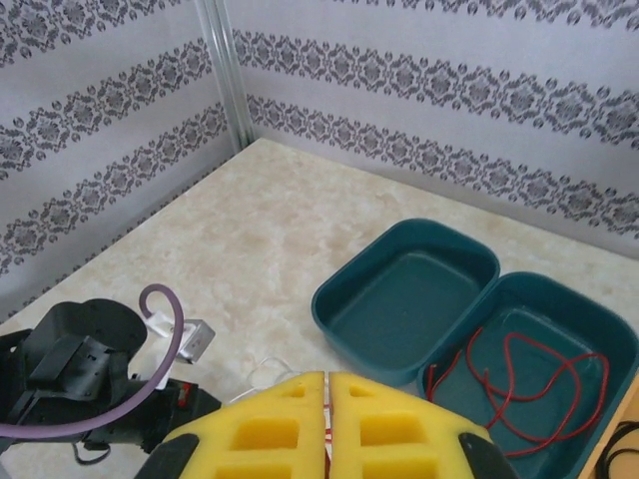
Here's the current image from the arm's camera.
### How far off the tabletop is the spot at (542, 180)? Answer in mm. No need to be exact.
85 mm

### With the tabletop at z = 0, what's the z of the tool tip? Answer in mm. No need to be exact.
381 mm

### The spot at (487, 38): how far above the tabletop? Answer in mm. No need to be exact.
273 mm

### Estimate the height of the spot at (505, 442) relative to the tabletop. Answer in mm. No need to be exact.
0 mm

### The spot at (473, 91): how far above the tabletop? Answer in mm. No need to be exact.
200 mm

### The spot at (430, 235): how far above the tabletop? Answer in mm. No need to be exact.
44 mm

